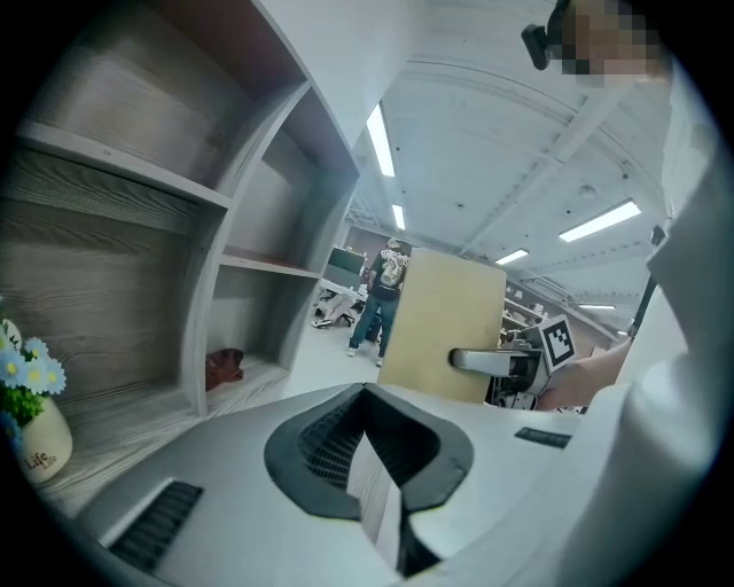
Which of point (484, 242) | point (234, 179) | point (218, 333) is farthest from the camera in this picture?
point (484, 242)

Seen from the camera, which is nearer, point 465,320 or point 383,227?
point 465,320

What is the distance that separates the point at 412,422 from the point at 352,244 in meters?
5.71

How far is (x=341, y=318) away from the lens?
3653 millimetres

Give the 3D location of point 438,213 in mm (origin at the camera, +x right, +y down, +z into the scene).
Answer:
(1598, -1796, 3611)

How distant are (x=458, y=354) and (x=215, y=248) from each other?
1.076 feet

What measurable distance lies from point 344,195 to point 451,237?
5.00 m

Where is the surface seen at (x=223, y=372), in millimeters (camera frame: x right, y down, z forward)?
(-312, 172, 287)

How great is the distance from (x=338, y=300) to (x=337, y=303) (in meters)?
0.06

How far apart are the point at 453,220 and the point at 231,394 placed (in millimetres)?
4465

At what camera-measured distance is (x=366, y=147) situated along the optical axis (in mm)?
2241

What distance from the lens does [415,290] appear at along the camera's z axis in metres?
0.23

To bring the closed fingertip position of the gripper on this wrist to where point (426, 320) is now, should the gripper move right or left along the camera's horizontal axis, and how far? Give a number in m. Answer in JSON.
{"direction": "right", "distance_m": 0.068}

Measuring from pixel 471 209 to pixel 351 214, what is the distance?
335.4 cm

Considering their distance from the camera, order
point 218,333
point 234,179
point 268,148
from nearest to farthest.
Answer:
point 234,179 → point 268,148 → point 218,333

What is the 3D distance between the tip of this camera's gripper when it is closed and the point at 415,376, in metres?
0.13

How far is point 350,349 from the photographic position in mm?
2442

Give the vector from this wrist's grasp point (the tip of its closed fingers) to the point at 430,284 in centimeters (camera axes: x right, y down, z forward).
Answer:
(7.7, -6.3, 11.9)

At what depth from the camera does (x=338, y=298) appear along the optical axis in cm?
347.8

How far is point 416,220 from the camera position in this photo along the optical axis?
4339mm

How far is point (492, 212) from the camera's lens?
2694 mm

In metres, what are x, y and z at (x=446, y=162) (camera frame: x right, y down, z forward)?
(1.126, -1.883, 2.036)

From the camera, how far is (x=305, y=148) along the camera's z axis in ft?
1.06

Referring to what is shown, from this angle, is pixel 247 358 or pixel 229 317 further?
pixel 247 358

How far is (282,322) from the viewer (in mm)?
448

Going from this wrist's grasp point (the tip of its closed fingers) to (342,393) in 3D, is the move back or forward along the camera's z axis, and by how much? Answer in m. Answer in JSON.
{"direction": "back", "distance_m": 0.023}

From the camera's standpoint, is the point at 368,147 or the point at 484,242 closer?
the point at 368,147
